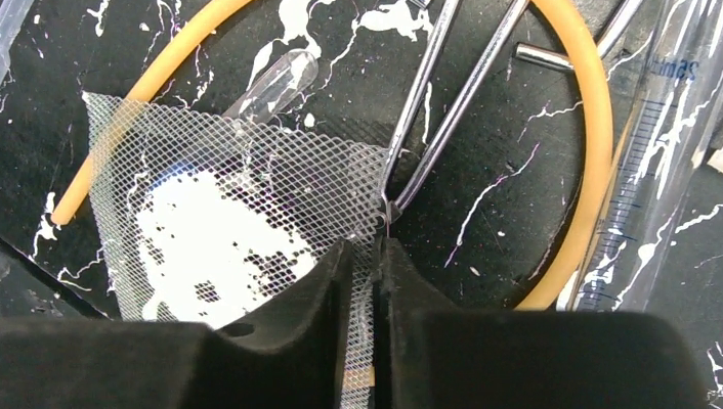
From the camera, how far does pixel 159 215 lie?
0.610 feet

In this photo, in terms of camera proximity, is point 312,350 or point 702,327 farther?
point 702,327

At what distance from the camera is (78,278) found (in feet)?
0.727

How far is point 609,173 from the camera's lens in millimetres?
129

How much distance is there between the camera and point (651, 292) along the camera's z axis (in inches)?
5.52

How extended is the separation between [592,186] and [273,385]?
4.51 inches

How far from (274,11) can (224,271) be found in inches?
3.98

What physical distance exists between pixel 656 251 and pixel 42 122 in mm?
244

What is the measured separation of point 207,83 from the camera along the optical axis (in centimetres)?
16.6

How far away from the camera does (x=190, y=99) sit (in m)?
0.171

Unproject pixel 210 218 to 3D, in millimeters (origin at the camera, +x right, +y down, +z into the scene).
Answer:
(-59, 5, 179)

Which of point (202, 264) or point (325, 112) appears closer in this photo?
point (325, 112)

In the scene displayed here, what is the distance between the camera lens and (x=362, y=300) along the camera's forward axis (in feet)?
0.557

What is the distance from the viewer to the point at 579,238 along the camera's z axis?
0.138 meters

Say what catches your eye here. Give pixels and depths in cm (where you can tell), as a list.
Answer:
- yellow rubber tube (588, 99): 12.1 cm
- clear graduated glass tube (690, 58)
- table (526, 211): 14.5 cm
- wire gauze (219, 211)
- metal tweezers (473, 79): 13.7 cm

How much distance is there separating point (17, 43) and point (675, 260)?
25.9 cm

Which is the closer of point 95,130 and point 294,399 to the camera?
point 294,399

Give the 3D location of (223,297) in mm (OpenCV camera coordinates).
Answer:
(-56, 38, 186)
